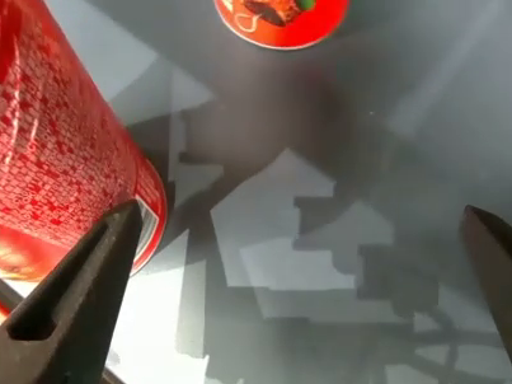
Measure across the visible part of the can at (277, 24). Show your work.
True size ≈ 5.6 cm
Edges: (226, 24), (338, 24)
Apparent size = 338 - 226 = 112 px
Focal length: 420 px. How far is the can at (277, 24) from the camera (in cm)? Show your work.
Distance from the camera = focal length * true size / apparent size = 420 * 5.6 / 112 = 21.0 cm
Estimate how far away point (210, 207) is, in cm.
20.1
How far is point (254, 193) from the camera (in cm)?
20.4
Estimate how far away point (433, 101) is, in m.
0.223
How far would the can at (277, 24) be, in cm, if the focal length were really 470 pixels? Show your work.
Distance from the camera = focal length * true size / apparent size = 470 * 5.6 / 112 = 23.5 cm
